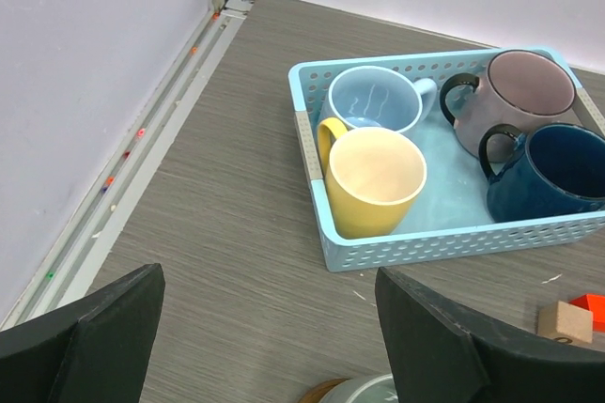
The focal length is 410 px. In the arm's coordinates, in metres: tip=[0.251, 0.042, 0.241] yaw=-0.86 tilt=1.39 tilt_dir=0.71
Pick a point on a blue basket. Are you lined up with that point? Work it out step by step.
Blue basket: at (434, 240)
Spot straight below the gripper: (263, 380)
Gap right in the picture: about 0.141 m
Gap up in the picture: about 0.099 m
Picture right, in the arm's axes = (cos(yaw), sin(yaw)) = (cos(-0.86), sin(-0.86)) = (0.652, -0.758)
Picture up, in the arm's axes = (-sin(yaw), cos(yaw)) = (0.758, 0.652)
Move = gap right * picture right + gap up * picture up = 0.141 * (0.652, -0.758) + 0.099 * (0.758, 0.652) = (0.167, -0.042) m
Target = tip + move = (0.251, 0.042) + (0.167, -0.042) = (0.418, 0.000) m
Distance to move = sqrt(0.167^2 + (-0.042)^2) = 0.172 m
Lined up (within 0.02 m)? 0.172 >= 0.02, so no
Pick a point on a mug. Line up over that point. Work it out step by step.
Mug: at (373, 163)
Spot straight below the gripper: (263, 380)
Gap right in the picture: about 0.090 m
Gap up in the picture: about 0.156 m
Picture right, in the arm's axes = (cos(yaw), sin(yaw)) = (cos(-0.86), sin(-0.86)) = (0.652, -0.758)
Picture up, in the arm's axes = (-sin(yaw), cos(yaw)) = (0.758, 0.652)
Move = gap right * picture right + gap up * picture up = 0.090 * (0.652, -0.758) + 0.156 * (0.758, 0.652) = (0.177, 0.033) m
Target = tip + move = (0.251, 0.042) + (0.177, 0.033) = (0.428, 0.075) m
Distance to move = sqrt(0.177^2 + 0.033^2) = 0.180 m
Already lined up (within 0.02 m)? 0.180 >= 0.02, so no
